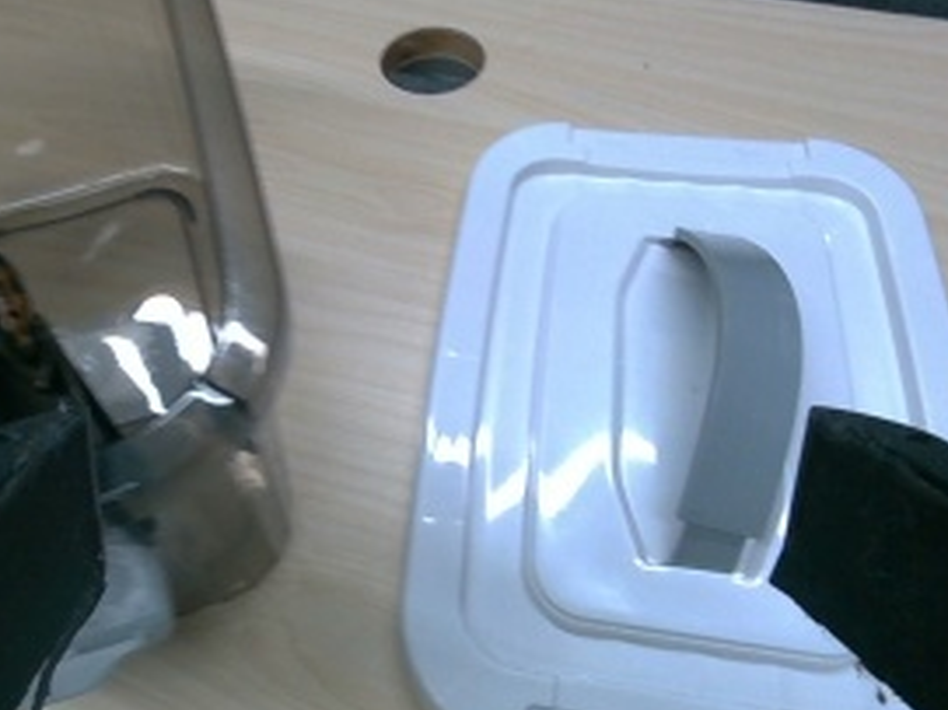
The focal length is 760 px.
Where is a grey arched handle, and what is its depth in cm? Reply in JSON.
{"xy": [725, 508], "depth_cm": 21.2}
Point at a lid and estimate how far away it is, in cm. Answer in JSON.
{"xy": [592, 410], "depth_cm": 25.0}
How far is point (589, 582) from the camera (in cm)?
22.2
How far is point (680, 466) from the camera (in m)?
0.239
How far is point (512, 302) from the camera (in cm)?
27.5
